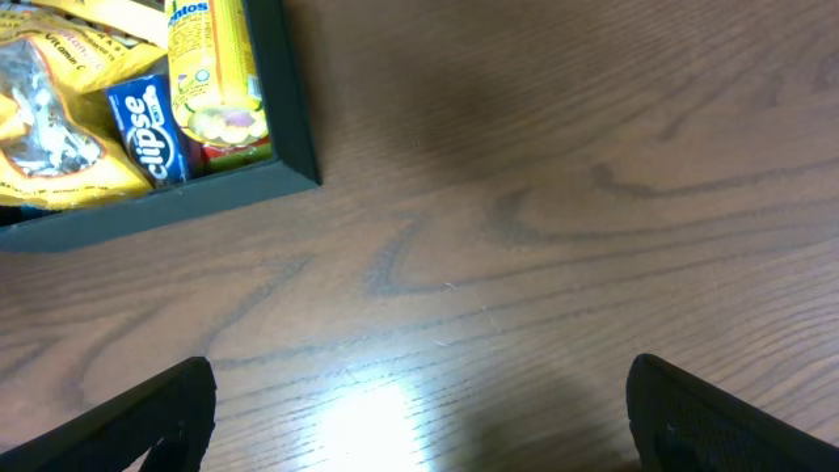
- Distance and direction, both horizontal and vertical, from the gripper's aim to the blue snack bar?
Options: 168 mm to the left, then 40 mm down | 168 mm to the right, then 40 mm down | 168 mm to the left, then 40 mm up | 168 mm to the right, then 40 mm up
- 168 mm to the left, then 40 mm up
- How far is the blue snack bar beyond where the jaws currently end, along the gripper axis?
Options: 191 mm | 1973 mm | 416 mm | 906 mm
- 191 mm
